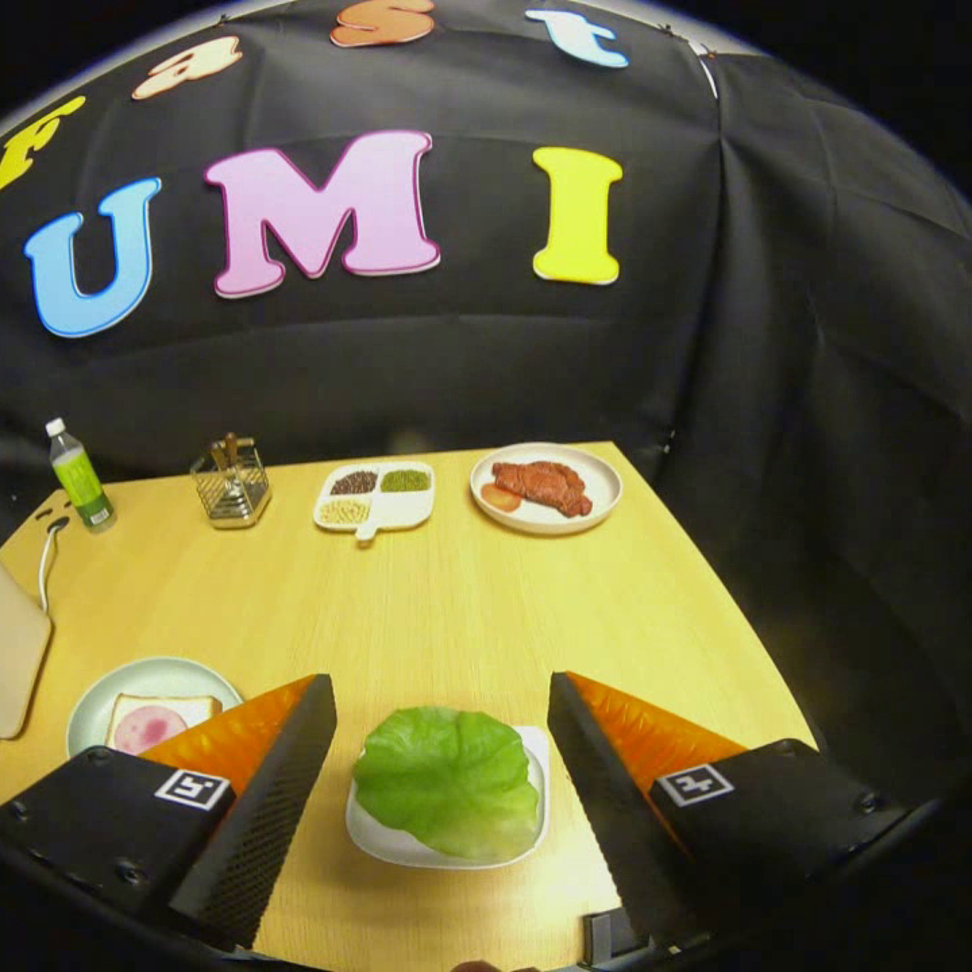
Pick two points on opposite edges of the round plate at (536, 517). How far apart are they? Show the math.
Actual span ≈ 19.9 cm
Edges: (470, 488), (621, 488)
Apparent span = 621 − 470 = 151 px
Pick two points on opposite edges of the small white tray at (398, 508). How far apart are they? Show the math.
Actual span ≈ 16.0 cm
Edges: (314, 506), (434, 497)
Apparent span = √((434 − 314)² + (506 − 497)²) = 120 px
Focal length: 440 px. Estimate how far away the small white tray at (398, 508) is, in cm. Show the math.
Depth = focal length × actual span ÷ apparent span = 440 × 16.0 ÷ 120 = 58.7 cm
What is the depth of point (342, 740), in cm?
29.4
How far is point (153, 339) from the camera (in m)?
0.591
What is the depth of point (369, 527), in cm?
52.0
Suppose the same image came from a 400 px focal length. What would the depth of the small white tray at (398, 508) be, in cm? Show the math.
Depth = focal length × actual span ÷ apparent span = 400 × 16.0 ÷ 120 = 53.3 cm
